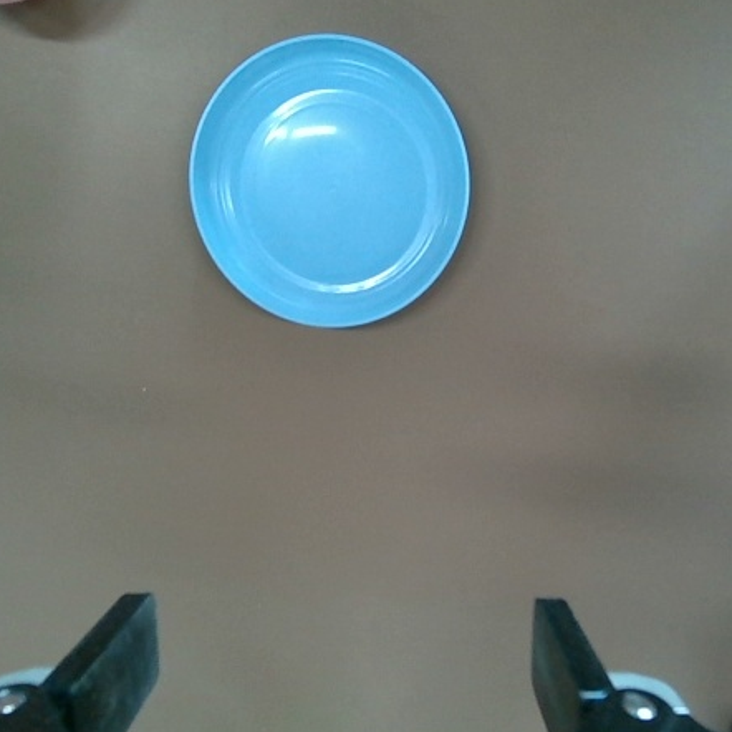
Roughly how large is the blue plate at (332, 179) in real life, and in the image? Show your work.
Real size ≈ 20.3 cm
Opposite edges: (226, 78), (432, 284)
Apparent size = √((432 − 226)² + (284 − 78)²) = 291 px
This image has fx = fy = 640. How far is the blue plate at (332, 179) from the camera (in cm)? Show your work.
Depth = focal length × real size ÷ apparent size = 640 × 20.3 ÷ 291 = 44.6 cm
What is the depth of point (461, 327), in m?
0.497
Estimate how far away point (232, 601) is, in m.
0.577
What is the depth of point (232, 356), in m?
0.515
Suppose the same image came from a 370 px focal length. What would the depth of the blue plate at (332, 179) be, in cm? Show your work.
Depth = focal length × real size ÷ apparent size = 370 × 20.3 ÷ 291 = 25.8 cm
